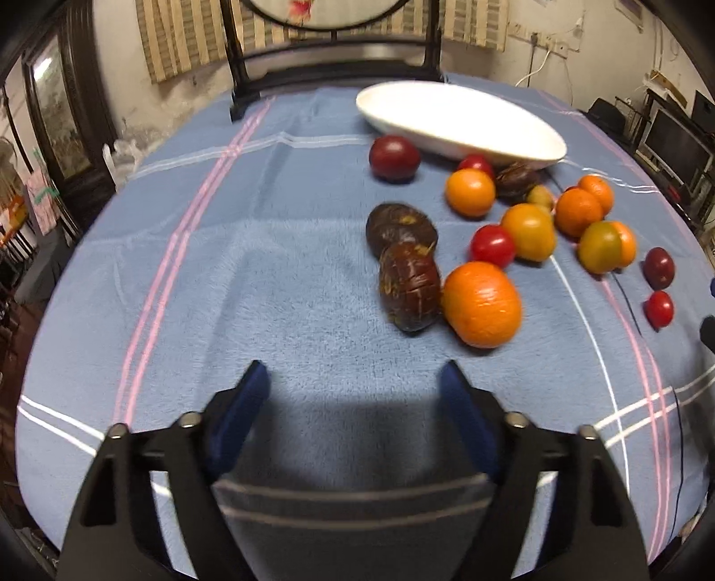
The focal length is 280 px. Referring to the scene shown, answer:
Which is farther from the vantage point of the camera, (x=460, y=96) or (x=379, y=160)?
(x=460, y=96)

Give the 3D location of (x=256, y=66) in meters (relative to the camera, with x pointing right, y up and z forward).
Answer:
(-0.177, 0.417, 0.350)

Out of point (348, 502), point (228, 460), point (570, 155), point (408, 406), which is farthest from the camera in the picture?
point (570, 155)

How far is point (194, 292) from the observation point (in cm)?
15.7

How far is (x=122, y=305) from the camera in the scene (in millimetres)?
154

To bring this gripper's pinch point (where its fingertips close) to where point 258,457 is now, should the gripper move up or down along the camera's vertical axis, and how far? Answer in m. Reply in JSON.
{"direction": "down", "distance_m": 0.039}

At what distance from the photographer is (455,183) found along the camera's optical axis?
0.573 feet

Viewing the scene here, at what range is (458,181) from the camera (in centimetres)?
17.3

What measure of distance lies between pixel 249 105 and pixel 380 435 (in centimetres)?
51.9

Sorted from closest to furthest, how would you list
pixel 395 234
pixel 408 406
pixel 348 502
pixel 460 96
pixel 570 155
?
pixel 348 502 → pixel 408 406 → pixel 395 234 → pixel 570 155 → pixel 460 96

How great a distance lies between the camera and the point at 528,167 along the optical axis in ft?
0.587

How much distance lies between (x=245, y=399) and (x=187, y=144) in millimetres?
388

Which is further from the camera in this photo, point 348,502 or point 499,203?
point 499,203

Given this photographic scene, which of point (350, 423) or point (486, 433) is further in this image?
point (350, 423)

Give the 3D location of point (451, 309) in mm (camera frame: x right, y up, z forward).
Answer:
(44, -7, 119)

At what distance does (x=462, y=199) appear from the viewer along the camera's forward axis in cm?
17.4

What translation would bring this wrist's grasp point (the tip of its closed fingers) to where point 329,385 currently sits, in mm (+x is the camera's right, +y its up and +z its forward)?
(-11, -8, -7)

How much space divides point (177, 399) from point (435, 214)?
0.206 metres

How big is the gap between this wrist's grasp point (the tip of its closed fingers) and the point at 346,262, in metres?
0.064

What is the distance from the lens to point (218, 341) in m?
0.138

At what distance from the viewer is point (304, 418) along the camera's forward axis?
115 mm

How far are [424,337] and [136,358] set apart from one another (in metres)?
0.175

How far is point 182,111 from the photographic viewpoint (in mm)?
886

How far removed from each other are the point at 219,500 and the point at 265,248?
152mm

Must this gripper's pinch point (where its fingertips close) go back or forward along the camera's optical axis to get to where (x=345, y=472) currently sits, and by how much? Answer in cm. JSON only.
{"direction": "back", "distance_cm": 3.0}

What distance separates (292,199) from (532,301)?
185mm

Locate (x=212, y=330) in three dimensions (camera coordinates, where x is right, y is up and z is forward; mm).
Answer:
(-81, -20, 142)
